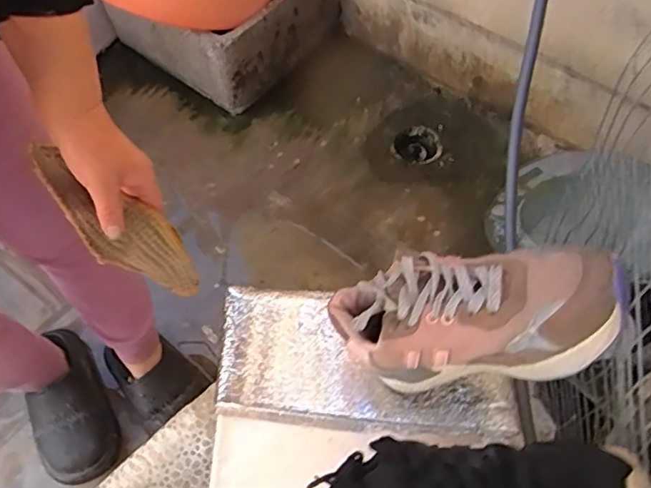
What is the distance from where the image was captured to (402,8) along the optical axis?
47.09 inches

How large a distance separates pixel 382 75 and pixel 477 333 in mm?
1047

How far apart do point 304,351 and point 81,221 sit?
9.48 inches

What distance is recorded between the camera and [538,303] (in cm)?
36.5

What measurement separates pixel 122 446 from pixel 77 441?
7.4cm

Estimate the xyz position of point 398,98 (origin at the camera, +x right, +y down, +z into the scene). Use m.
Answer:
(0.174, -0.346, 1.319)

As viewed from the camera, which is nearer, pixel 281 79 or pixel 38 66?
pixel 38 66

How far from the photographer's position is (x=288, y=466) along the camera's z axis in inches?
19.66

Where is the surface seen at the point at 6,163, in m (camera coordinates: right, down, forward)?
(-0.321, -0.081, 0.553)

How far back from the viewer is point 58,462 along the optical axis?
2.782ft

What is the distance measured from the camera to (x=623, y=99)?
95.5cm

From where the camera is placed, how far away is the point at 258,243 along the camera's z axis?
110.1 centimetres

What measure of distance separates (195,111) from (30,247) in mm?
747

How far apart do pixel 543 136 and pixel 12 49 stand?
0.99 meters

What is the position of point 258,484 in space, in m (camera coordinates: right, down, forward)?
(-0.059, 0.211, 0.491)

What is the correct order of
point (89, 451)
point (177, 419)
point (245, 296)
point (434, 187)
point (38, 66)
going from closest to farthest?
point (38, 66)
point (245, 296)
point (177, 419)
point (89, 451)
point (434, 187)

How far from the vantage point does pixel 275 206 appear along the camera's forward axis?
114.2 centimetres

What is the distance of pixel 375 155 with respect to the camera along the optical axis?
4.006ft

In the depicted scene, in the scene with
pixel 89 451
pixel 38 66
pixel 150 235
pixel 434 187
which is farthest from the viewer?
pixel 434 187

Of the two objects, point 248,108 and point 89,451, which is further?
point 248,108

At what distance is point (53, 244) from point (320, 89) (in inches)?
32.75

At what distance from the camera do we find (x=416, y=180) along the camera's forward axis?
1.17 metres

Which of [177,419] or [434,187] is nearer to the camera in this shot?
[177,419]
